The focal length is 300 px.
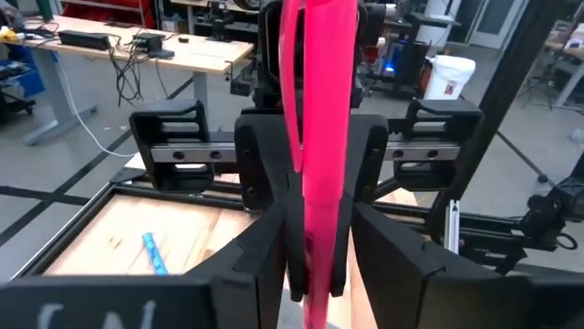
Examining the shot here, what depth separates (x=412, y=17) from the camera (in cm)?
328.9

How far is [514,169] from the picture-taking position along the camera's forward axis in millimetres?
2623

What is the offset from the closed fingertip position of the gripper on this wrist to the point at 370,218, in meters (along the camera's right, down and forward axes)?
(0.013, -0.003, -0.020)

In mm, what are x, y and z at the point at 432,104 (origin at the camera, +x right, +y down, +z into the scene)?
(76, -35, 163)

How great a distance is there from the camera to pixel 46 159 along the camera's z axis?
2067 millimetres

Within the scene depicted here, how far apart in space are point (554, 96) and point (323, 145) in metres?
5.58

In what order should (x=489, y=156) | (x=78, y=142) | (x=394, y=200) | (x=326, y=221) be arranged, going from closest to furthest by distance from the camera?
(x=326, y=221) < (x=394, y=200) < (x=78, y=142) < (x=489, y=156)

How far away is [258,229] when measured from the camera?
0.267 feet

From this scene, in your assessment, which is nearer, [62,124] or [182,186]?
[182,186]

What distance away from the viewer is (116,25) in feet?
7.17

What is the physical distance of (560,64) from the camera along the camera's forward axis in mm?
4122

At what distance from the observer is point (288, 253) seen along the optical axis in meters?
0.10

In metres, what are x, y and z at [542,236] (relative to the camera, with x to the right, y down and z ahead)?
(0.554, 0.153, 0.652)

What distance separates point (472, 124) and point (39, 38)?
94.28 inches

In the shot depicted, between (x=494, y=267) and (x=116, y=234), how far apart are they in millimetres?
831

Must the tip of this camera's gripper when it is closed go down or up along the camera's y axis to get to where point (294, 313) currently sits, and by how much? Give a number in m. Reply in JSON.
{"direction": "down", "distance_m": 0.195}

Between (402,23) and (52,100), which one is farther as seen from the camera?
(402,23)

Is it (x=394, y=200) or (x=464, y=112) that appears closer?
(x=464, y=112)

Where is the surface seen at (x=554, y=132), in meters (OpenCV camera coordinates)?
(3.024, -0.410, 3.399)

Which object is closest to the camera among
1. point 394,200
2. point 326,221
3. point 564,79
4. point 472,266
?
point 472,266

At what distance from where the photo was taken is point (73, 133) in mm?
2360

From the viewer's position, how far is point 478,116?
6.11 inches

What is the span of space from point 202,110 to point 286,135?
0.173 ft

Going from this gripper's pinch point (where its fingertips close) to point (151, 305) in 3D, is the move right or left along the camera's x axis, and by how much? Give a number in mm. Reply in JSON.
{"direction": "left", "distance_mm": 28}

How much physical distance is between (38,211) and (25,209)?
0.266 feet

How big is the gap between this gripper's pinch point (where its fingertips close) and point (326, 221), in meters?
0.02

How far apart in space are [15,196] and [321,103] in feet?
7.76
